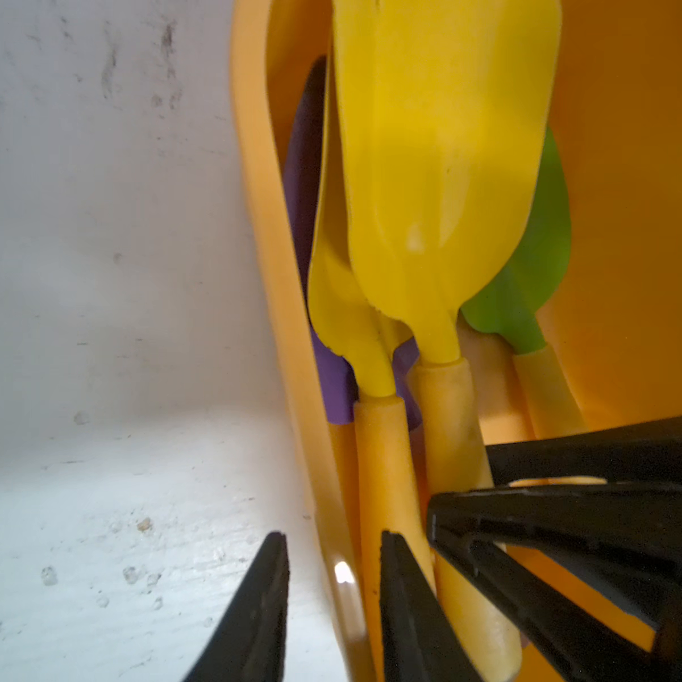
Measured at the fingertips, my distance to the broader yellow shovel at x=442, y=67 is 12.1 centimetres.
Measured at the fingertips, my distance to the bright green pointed shovel at x=503, y=306 is 11.7 centimetres.
